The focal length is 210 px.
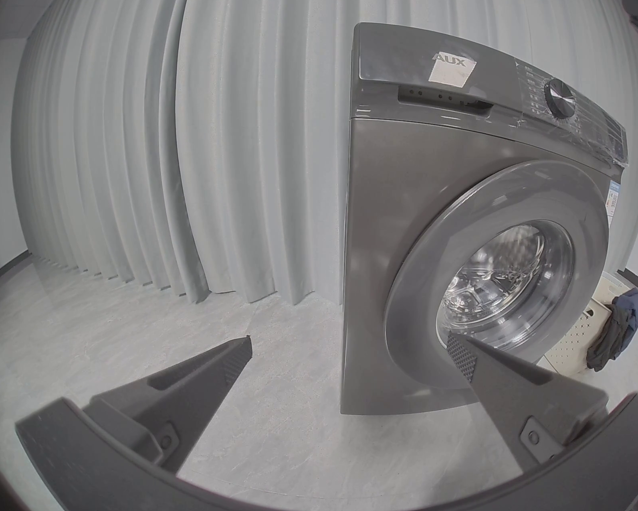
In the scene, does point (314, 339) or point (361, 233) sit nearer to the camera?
point (361, 233)

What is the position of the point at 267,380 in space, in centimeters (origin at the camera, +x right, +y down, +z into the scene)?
(-17.9, 41.9, 65.3)

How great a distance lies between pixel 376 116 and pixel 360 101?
2.5cm

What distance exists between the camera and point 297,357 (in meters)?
0.739

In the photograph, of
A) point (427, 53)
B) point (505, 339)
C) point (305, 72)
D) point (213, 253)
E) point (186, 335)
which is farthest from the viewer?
point (213, 253)

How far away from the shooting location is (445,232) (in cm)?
22.1

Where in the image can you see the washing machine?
(408,248)

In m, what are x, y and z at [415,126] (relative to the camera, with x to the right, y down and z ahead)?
(0.106, -0.145, 0.192)

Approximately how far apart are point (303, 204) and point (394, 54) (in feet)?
2.212

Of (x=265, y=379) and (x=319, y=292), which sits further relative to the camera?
(x=319, y=292)

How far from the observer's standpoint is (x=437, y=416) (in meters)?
0.481

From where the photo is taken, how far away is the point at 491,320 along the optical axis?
1.275ft

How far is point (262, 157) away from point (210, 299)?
29.32 inches

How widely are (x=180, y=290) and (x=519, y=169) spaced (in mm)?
1307

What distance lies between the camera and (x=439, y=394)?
0.440 meters

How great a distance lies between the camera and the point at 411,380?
0.408m

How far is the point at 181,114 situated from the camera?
2.104ft

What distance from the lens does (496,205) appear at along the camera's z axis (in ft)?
0.655
